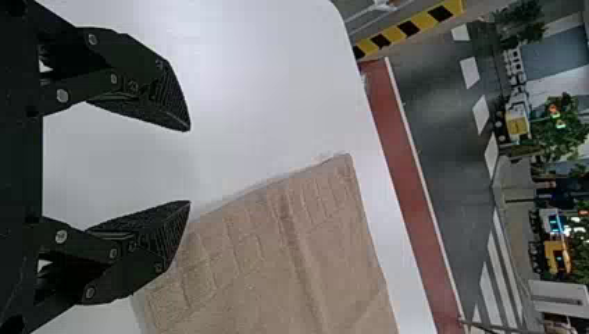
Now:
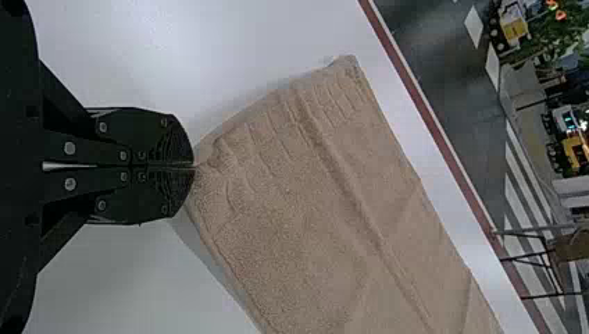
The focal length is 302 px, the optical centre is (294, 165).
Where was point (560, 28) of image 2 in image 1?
[558, 136]
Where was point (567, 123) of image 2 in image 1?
[552, 225]
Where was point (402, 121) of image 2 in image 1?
[382, 220]
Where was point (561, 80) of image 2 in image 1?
[552, 184]
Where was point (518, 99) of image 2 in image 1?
[510, 192]
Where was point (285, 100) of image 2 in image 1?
[270, 198]
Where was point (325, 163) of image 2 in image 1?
[295, 261]
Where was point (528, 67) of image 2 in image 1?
[524, 163]
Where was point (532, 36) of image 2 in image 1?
[532, 137]
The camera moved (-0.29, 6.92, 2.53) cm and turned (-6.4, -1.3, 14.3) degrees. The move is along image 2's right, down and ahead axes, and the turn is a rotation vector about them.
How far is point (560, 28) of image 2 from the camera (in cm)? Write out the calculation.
Match in image 1: (558, 136)
Lens distortion: small
Corrected for the turn = (558, 136) rotated by (6.4, 1.3, -14.3) degrees = (558, 32)
Parallax in y = 32 − 28 = 4 px, too small to triangulate
Estimated depth ≈ 675.3 cm
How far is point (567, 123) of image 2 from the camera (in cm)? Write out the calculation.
Match in image 1: (552, 225)
Lens distortion: small
Corrected for the turn = (552, 225) rotated by (6.4, 1.3, -14.3) degrees = (566, 125)
Parallax in y = 125 − 123 = 2 px, too small to triangulate
Estimated depth ≈ 816.9 cm
